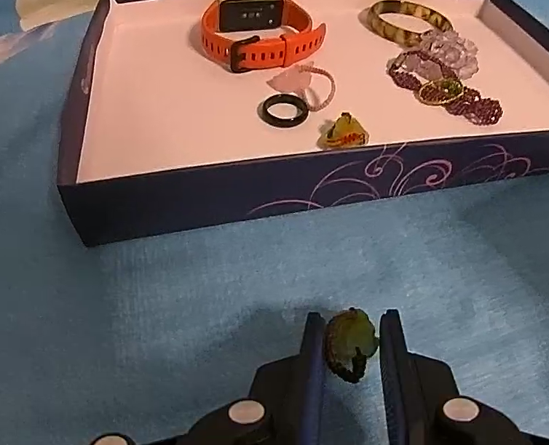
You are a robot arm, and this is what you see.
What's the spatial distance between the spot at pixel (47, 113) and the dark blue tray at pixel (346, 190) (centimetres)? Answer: 16
